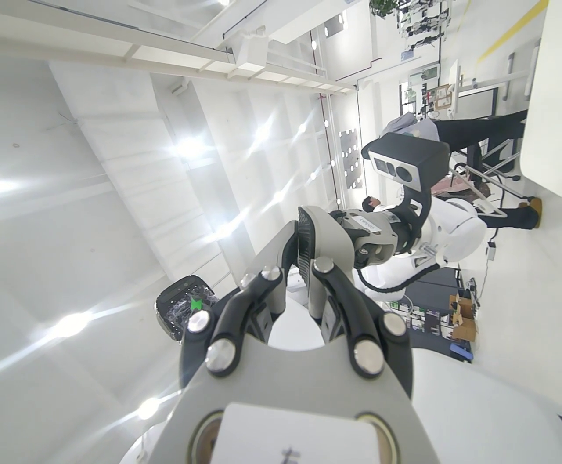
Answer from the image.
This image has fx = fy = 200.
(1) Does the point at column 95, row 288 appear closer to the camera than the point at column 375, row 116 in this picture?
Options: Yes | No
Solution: Yes
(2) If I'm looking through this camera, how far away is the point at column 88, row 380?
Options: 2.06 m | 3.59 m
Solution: 3.59 m
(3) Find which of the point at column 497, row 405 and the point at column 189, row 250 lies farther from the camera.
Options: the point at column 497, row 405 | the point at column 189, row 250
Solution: the point at column 189, row 250
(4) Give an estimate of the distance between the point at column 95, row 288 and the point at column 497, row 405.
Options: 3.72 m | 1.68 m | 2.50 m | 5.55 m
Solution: 5.55 m
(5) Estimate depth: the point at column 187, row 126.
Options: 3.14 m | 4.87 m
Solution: 4.87 m
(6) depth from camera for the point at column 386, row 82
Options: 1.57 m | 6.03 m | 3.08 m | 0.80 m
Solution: 6.03 m
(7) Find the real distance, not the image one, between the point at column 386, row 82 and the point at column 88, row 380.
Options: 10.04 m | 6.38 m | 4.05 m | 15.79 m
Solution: 10.04 m
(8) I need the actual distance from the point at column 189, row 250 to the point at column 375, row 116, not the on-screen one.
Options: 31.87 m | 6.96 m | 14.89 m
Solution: 6.96 m
